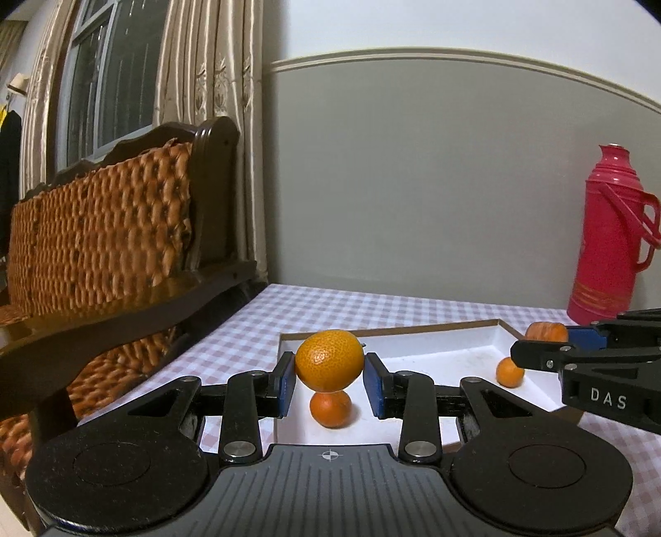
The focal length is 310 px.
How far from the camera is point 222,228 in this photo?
25.64 inches

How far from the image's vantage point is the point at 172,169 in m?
0.57

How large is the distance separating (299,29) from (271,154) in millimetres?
365

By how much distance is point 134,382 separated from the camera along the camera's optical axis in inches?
13.66

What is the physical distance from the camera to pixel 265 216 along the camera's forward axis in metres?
0.74

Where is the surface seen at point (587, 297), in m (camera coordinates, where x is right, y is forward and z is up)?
(0.508, 0.455, -0.024)

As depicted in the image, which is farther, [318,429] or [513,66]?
[513,66]

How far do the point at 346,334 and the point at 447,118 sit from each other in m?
0.60

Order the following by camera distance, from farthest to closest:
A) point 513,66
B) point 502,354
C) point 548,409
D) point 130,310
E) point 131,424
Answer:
point 513,66, point 502,354, point 130,310, point 548,409, point 131,424

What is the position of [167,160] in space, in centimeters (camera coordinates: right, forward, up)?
(-36.3, 57.8, 27.6)

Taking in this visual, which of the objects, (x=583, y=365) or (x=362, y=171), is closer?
(x=583, y=365)

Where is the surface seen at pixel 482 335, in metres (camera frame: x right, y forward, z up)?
(0.229, 0.423, -0.076)

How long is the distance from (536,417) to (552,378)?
0.33 metres

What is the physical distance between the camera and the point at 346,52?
562 mm

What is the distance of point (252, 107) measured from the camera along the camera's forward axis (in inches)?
23.91

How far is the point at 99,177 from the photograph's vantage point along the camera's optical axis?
667 mm

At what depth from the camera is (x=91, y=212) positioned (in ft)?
2.23

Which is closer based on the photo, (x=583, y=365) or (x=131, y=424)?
(x=131, y=424)

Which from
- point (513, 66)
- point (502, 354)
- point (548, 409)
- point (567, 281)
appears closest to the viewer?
point (548, 409)

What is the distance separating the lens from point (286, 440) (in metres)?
0.24

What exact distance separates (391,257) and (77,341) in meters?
0.61

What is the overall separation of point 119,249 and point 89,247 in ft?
0.58

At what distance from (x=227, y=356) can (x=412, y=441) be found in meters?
0.39
